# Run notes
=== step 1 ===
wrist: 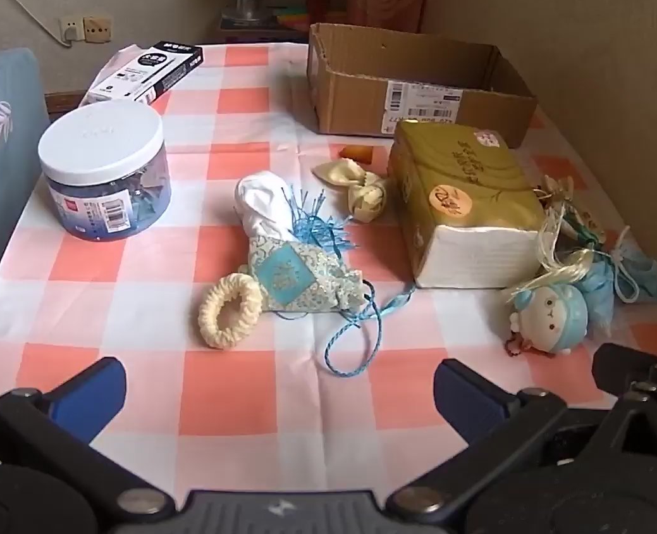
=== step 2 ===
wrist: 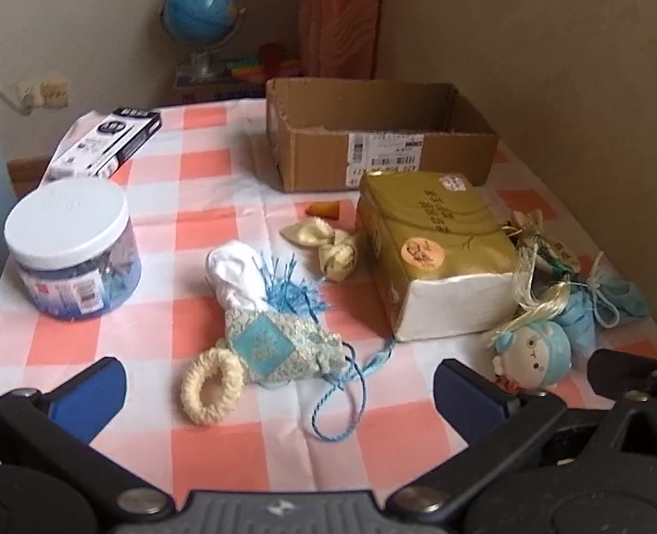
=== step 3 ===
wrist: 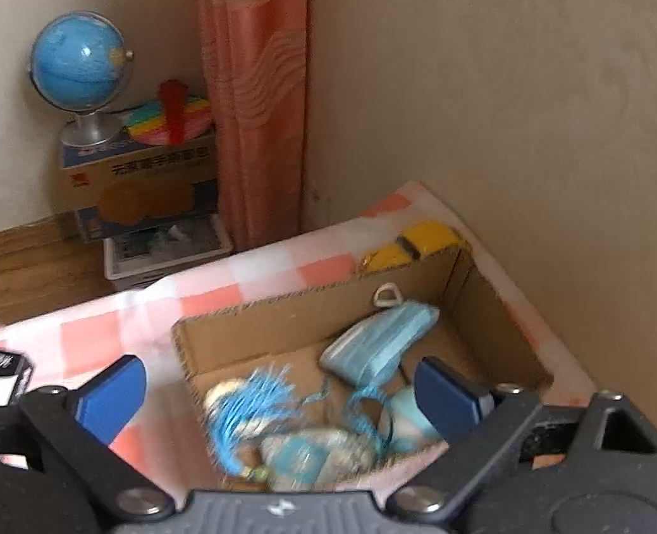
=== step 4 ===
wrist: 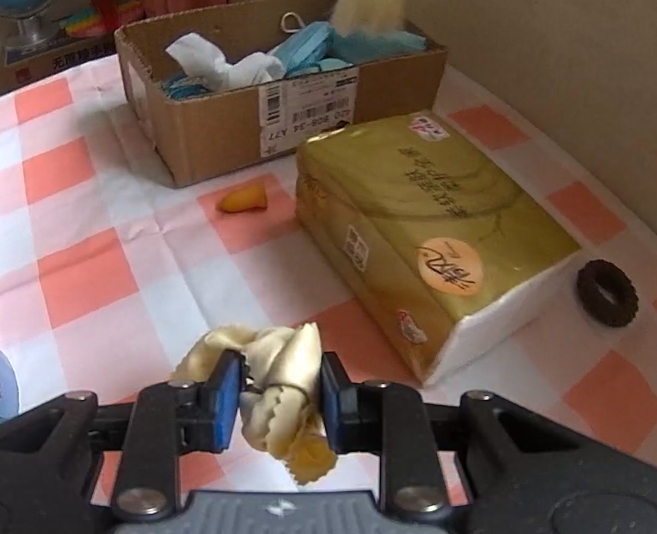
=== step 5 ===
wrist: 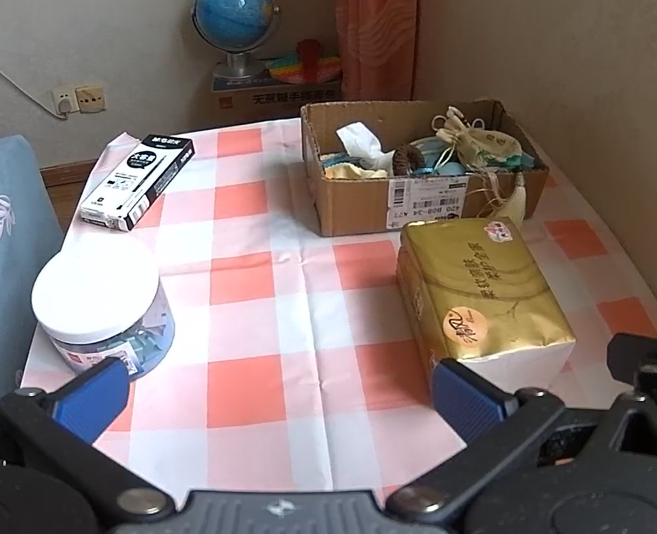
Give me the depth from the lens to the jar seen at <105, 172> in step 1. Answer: 28.8 cm
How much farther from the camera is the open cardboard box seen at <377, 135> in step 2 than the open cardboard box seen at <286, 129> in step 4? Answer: 11.9 cm
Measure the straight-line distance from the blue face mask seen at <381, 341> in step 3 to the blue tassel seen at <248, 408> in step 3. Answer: 10.5 cm
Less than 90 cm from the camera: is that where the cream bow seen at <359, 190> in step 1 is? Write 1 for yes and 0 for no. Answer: 1
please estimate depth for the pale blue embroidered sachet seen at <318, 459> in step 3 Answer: 28.2 cm
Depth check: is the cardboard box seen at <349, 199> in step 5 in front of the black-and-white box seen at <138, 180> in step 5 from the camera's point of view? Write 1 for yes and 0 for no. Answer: 1
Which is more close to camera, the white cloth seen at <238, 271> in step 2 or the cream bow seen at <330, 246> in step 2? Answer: The white cloth
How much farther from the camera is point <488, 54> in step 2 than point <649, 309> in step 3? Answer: 29.2 cm
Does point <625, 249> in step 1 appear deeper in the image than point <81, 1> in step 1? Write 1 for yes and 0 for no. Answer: 0
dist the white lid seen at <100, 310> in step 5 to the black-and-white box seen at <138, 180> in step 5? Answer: 23.2 cm
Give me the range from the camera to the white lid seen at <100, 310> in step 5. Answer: 28.9 cm
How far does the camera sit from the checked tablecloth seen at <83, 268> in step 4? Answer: 25.1 cm
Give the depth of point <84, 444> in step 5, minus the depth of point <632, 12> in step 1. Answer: -29.6 cm
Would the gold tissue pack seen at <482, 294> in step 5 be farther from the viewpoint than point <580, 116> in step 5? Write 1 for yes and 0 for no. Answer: 0
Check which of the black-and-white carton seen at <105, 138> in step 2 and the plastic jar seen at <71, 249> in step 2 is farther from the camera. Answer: The black-and-white carton
